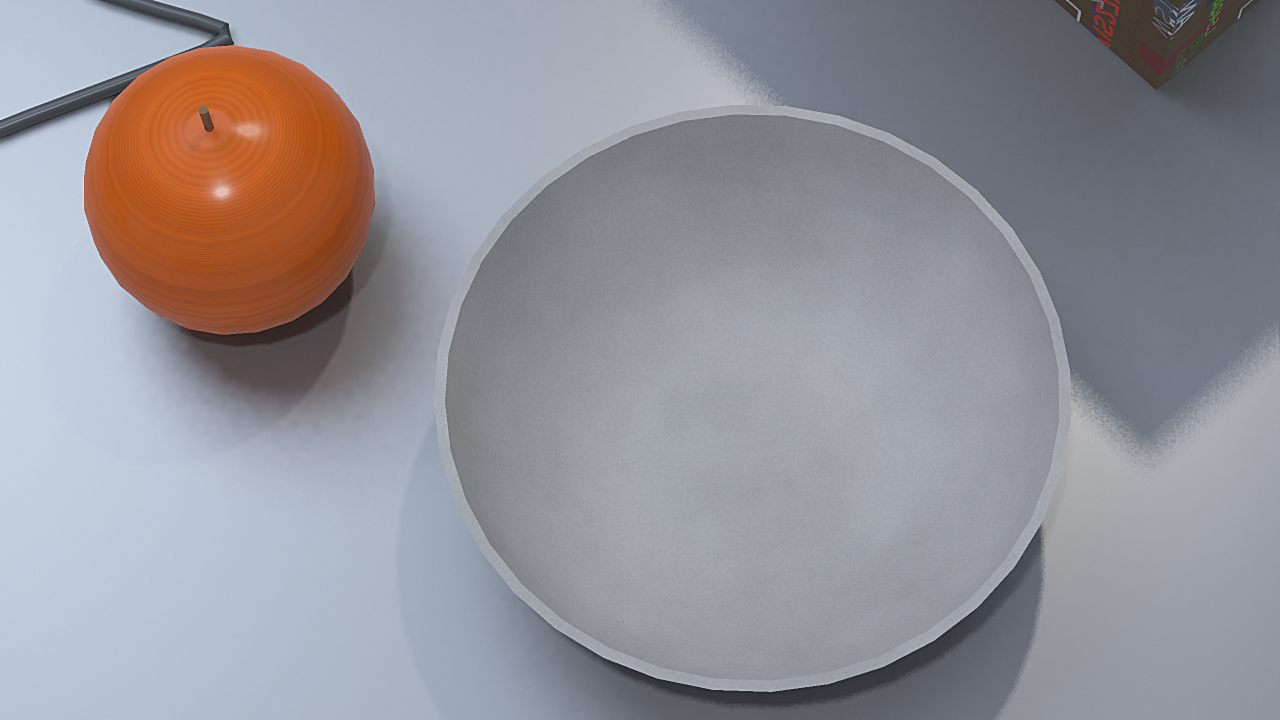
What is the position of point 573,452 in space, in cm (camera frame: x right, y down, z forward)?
(-1.9, 2.6, 84.1)

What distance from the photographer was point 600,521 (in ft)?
2.734

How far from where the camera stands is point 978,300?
2.737ft

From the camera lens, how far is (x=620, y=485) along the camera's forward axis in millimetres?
839

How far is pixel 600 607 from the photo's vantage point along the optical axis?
0.808 m

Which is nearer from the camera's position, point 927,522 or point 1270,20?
point 927,522

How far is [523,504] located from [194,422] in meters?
0.103

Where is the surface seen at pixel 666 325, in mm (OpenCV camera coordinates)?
(8, -10, 858)

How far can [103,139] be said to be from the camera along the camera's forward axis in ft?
2.696

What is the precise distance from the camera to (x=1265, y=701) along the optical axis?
815mm

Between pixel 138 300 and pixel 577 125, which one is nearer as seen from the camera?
pixel 138 300

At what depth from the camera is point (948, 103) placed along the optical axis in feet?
2.917

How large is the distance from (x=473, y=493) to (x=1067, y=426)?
158mm

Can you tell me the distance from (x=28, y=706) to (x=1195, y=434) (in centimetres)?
33.1

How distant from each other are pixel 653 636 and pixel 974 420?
0.109 metres

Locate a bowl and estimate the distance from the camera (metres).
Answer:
[752,398], 0.849 metres

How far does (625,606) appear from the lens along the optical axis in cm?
81.3
